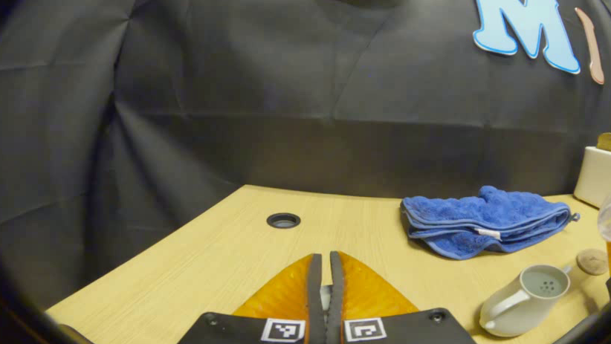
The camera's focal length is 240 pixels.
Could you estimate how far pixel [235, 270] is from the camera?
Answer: From the lens, pixel [235, 270] is about 0.251 m away.
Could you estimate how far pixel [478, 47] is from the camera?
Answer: From the lens, pixel [478, 47] is about 0.336 m away.
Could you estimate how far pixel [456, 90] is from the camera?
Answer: From the lens, pixel [456, 90] is about 0.378 m away.
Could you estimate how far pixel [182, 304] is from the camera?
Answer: From the lens, pixel [182, 304] is about 0.179 m away.
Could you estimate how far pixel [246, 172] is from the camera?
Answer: From the lens, pixel [246, 172] is about 0.544 m away.
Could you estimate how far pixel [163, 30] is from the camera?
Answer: From the lens, pixel [163, 30] is about 0.394 m away.
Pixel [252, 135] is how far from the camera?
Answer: The z-distance from the camera to pixel [252, 135] is 0.498 m.
